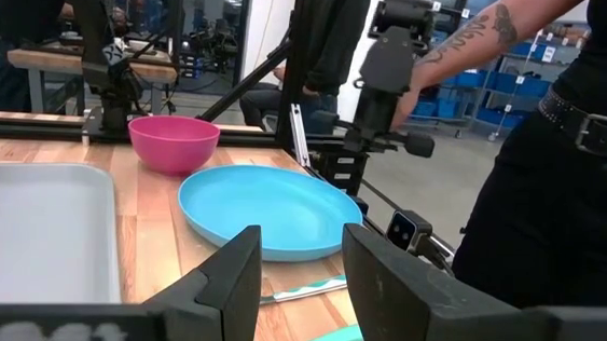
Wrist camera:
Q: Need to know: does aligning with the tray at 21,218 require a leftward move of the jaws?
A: Yes
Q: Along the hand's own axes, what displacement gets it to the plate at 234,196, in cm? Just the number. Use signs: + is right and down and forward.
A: (-7.4, 15.5, 40.1)
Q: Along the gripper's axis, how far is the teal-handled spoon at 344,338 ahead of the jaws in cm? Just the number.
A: 14.8
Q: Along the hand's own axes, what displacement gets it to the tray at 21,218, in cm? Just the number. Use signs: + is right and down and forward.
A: (-30.9, 12.7, 26.8)
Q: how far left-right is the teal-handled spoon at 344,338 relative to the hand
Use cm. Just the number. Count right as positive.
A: 5.2
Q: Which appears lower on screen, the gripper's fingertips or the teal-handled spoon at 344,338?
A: The teal-handled spoon at 344,338
